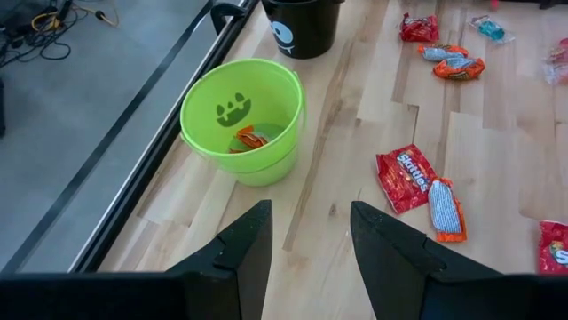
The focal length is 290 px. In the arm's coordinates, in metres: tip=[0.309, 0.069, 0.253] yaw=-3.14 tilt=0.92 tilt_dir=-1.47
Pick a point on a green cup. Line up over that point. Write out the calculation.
Green cup: at (247, 94)
Going straight down, the gripper lands at: (325, 300)
Offset right in the picture ≈ -0.093 m
Offset up in the picture ≈ 0.263 m
Picture right, in the arm's axes = (cos(yaw), sin(yaw)) = (cos(-3.14), sin(-3.14)) = (-1.000, -0.002)
Picture up, in the arm's axes = (-sin(yaw), cos(yaw)) = (0.002, -1.000)
Move = offset right · picture right + offset up · picture up = -0.093 · (-1.000, -0.002) + 0.263 · (0.002, -1.000) = (0.094, -0.263) m
Goal = tip + move = (0.309, 0.069) + (0.094, -0.263) = (0.403, -0.194) m
Distance to move = √(0.094² + (-0.263)²) = 0.279 m
Lined up already (within 0.02 m)? 0.279 ≥ 0.02, so no
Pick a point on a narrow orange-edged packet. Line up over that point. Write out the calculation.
Narrow orange-edged packet: at (446, 210)
Going straight down, the gripper lands at: (325, 300)
Offset right in the picture ≈ 0.150 m
Offset up in the picture ≈ 0.092 m
Picture right, in the arm's axes = (cos(yaw), sin(yaw)) = (cos(-3.14), sin(-3.14)) = (-1.000, -0.002)
Picture up, in the arm's axes = (-sin(yaw), cos(yaw)) = (0.002, -1.000)
Move = offset right · picture right + offset up · picture up = 0.150 · (-1.000, -0.002) + 0.092 · (0.002, -1.000) = (-0.150, -0.092) m
Goal = tip + move = (0.309, 0.069) + (-0.150, -0.092) = (0.159, -0.023) m
Distance to move = √((-0.150)² + (-0.092)²) = 0.176 m
Lined up already (within 0.02 m)? 0.176 ≥ 0.02, so no
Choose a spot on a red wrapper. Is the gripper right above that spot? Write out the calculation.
Red wrapper: at (406, 174)
Going straight down, the gripper lands at: (325, 300)
Offset right in the picture ≈ 0.118 m
Offset up in the picture ≈ 0.149 m
Picture right, in the arm's axes = (cos(yaw), sin(yaw)) = (cos(-3.14), sin(-3.14)) = (-1.000, -0.002)
Picture up, in the arm's axes = (-sin(yaw), cos(yaw)) = (0.002, -1.000)
Move = offset right · picture right + offset up · picture up = 0.118 · (-1.000, -0.002) + 0.149 · (0.002, -1.000) = (-0.118, -0.149) m
Goal = tip + move = (0.309, 0.069) + (-0.118, -0.149) = (0.191, -0.080) m
Distance to move = √((-0.118)² + (-0.149)²) = 0.190 m
Lined up (within 0.02 m)? 0.190 ≥ 0.02, so no
